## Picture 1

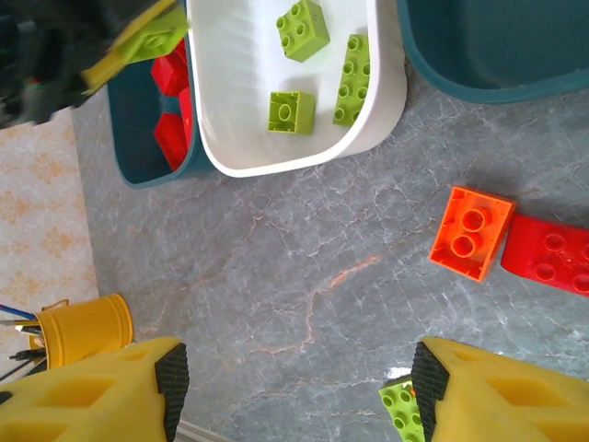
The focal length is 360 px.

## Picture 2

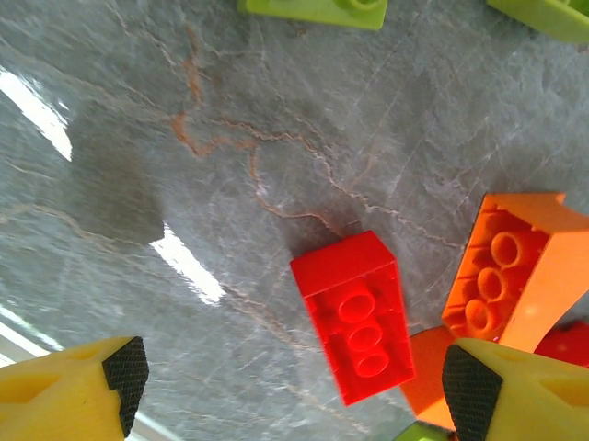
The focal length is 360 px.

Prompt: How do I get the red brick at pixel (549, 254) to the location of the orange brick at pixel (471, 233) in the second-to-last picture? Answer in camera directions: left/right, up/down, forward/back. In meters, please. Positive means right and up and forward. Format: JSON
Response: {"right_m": -0.030, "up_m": 0.010, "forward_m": 0.022}

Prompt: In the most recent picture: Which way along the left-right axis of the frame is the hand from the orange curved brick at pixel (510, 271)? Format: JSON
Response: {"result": "left"}

